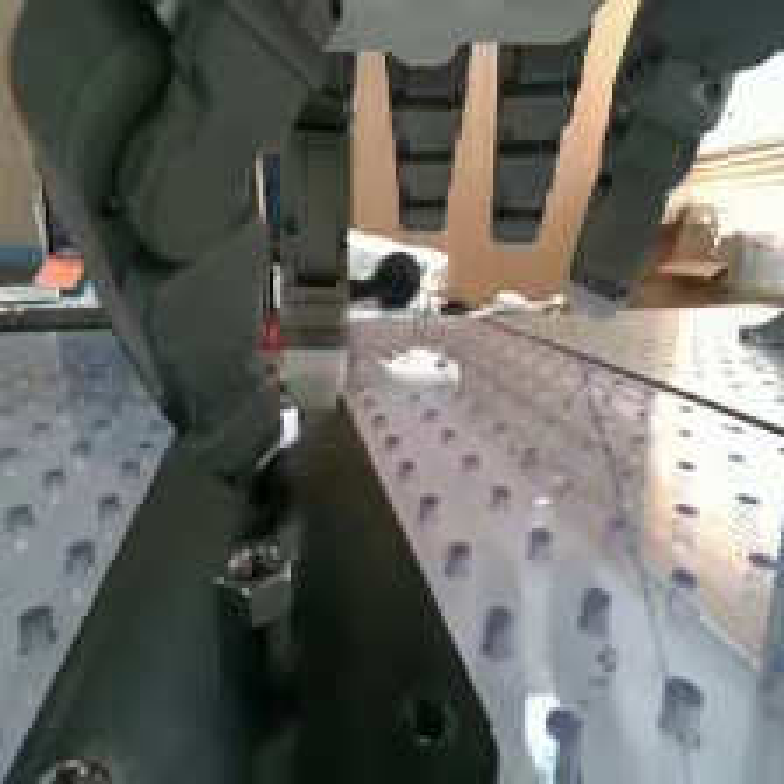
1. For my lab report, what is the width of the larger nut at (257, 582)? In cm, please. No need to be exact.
1 cm.
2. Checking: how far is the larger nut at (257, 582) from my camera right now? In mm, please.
77 mm.
